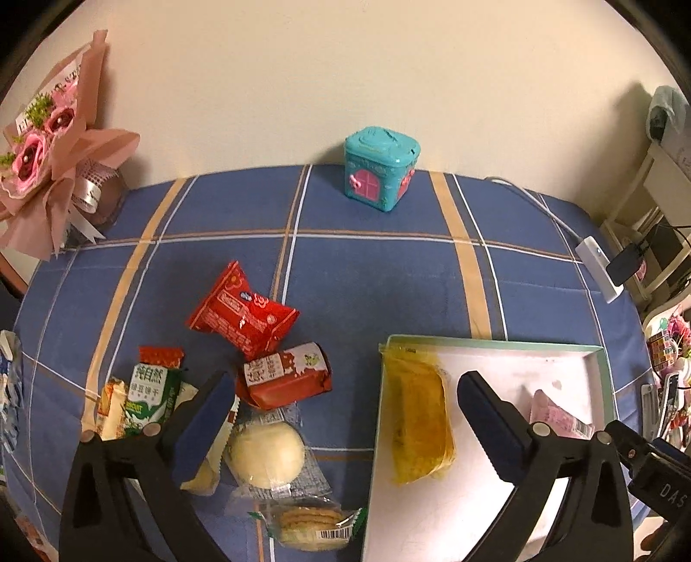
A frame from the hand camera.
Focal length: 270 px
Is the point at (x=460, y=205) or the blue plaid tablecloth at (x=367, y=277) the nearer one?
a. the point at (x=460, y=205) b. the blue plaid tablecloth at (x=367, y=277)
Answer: b
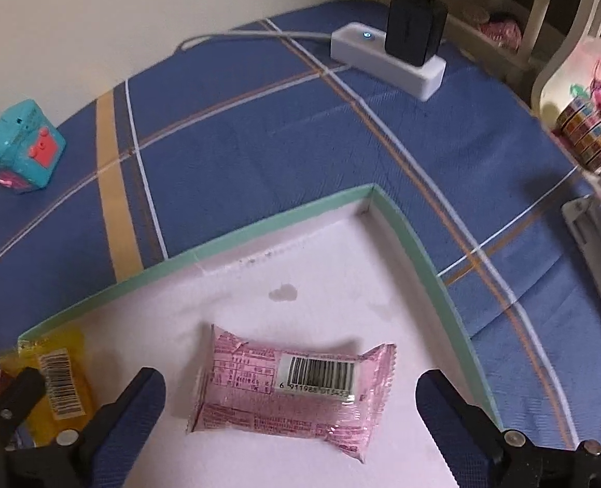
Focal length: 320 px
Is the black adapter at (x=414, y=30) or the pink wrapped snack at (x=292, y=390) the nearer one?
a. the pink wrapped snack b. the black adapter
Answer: a
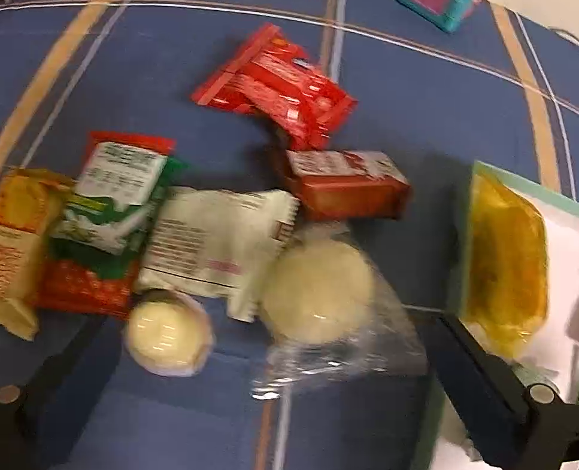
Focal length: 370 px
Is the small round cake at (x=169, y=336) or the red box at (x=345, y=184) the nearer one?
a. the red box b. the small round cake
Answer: b
